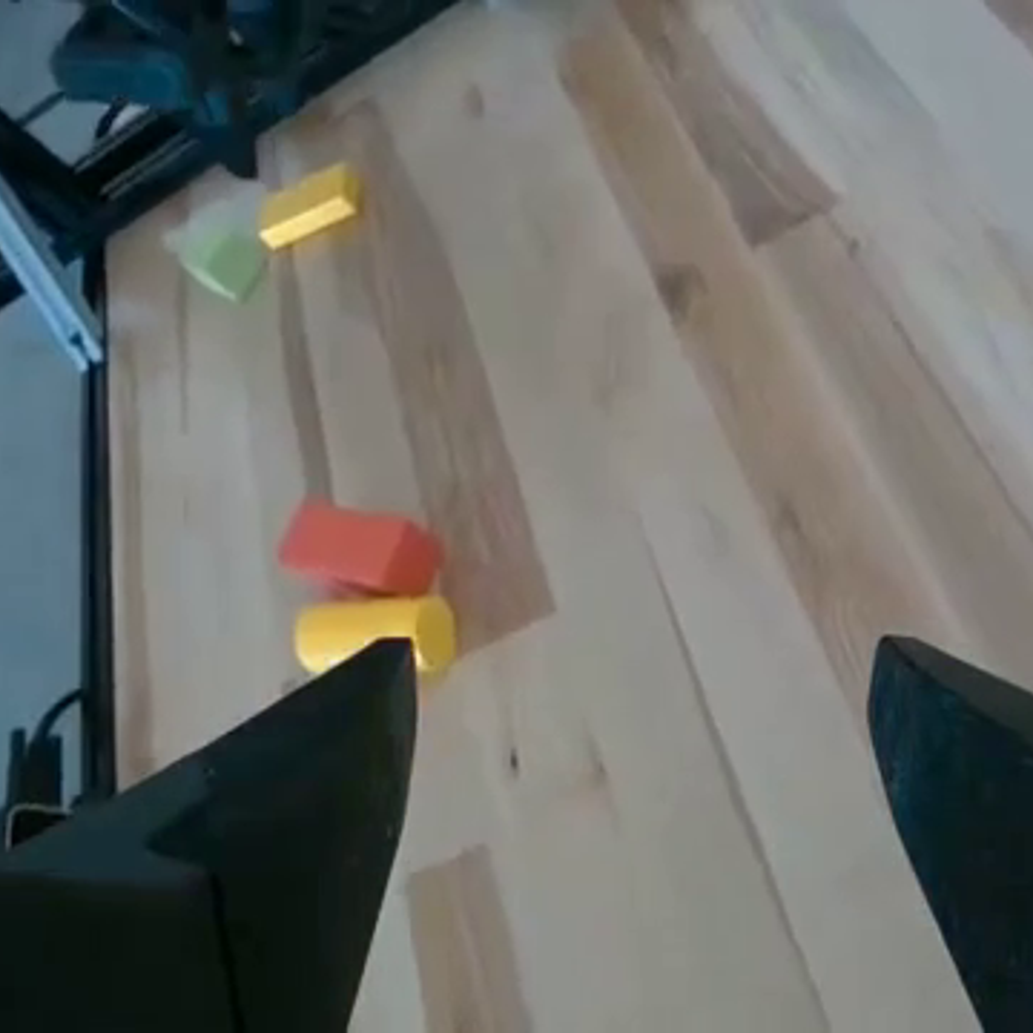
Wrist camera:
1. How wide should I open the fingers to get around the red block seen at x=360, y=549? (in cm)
roughly 3.4 centimetres
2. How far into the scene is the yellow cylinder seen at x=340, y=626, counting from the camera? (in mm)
Close to 379 millimetres.
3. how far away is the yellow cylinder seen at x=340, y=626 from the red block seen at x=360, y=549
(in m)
I get 0.033 metres.
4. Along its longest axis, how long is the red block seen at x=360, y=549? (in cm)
Around 7.0 centimetres, longest side.
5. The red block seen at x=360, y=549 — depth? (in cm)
Depth: 38.6 centimetres.
